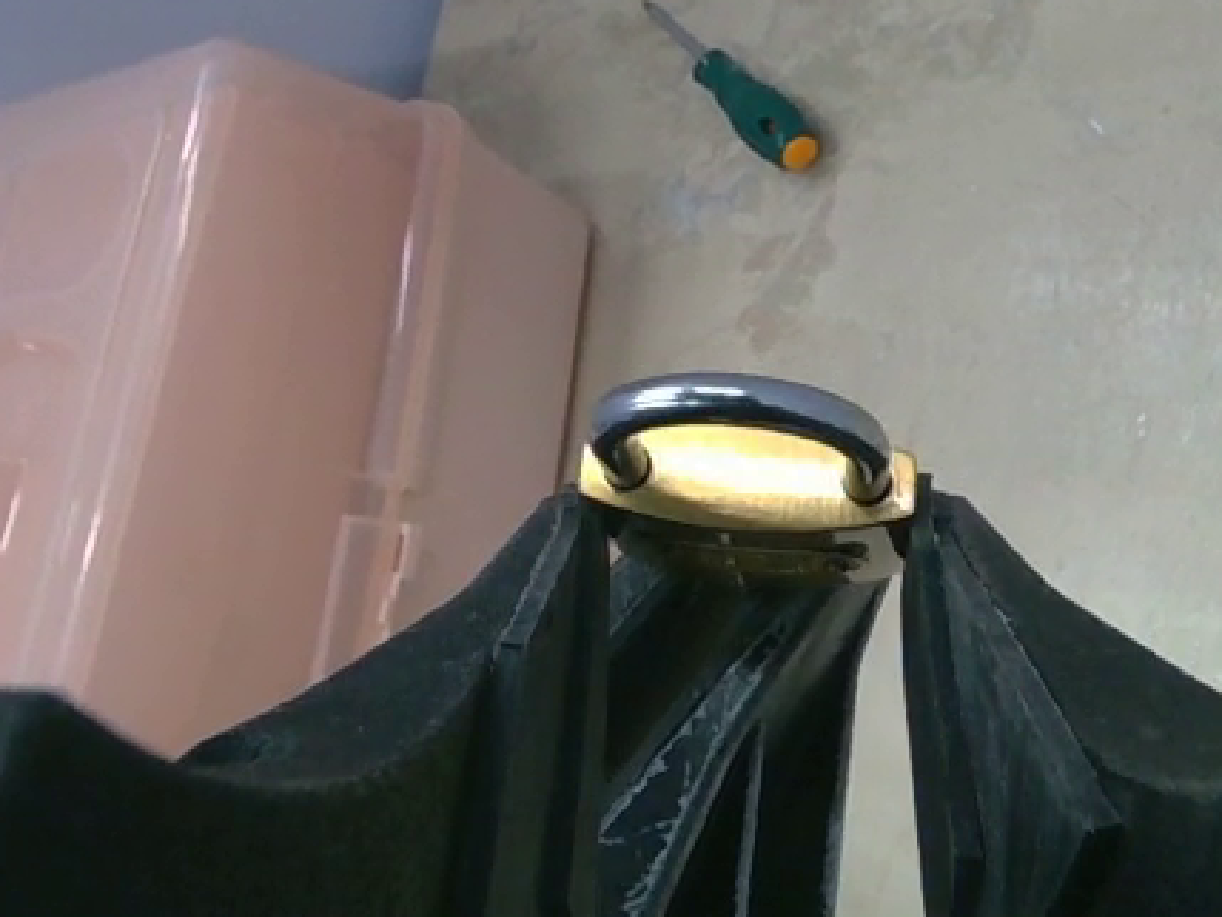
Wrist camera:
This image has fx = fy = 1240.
1. Longest side of the brass padlock seen at (753, 477) — how long?
approx. 38 mm
